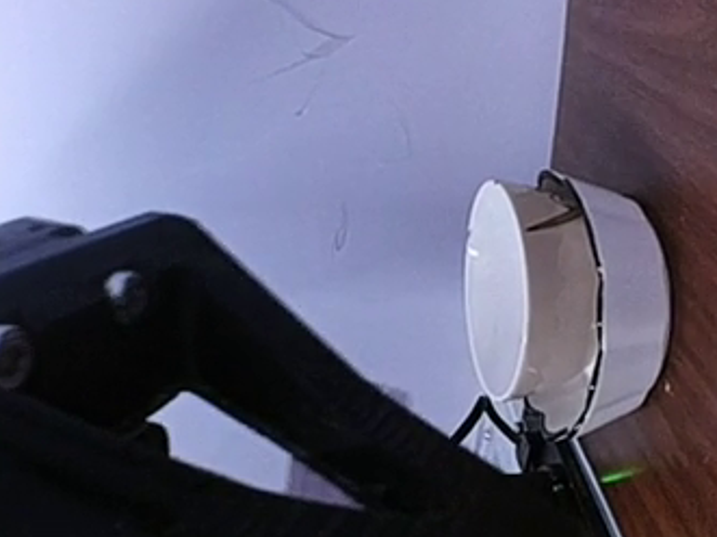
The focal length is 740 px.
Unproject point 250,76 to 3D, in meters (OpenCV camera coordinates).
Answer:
(-0.075, -0.135, 0.502)

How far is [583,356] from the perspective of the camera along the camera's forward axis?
13.07 inches

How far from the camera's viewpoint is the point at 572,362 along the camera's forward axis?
13.12 inches

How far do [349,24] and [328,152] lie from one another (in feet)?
0.315

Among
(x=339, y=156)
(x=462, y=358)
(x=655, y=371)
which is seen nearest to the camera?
(x=655, y=371)

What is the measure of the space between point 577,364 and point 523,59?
0.255 meters

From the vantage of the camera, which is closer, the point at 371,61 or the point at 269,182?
the point at 371,61

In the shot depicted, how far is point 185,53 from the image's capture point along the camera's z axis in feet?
1.606

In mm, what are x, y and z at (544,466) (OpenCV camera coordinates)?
(125, 131, 469)

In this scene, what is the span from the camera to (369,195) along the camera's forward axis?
0.551 meters

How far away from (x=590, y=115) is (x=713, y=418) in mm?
202

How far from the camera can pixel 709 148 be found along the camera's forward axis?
292 mm

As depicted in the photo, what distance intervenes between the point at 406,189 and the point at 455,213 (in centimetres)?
4.4

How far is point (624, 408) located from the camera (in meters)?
0.346

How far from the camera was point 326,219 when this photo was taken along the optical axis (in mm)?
559

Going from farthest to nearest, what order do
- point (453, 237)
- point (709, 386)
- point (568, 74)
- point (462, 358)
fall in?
point (462, 358) > point (453, 237) > point (568, 74) > point (709, 386)

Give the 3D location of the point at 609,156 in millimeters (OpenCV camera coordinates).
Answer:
(143, -64, 399)

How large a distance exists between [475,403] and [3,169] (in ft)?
1.442

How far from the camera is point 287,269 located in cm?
57.7

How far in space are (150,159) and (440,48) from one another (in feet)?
0.734

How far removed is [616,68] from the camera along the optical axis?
380 mm

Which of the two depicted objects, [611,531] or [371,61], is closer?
[611,531]

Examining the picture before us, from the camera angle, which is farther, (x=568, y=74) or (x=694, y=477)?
(x=568, y=74)
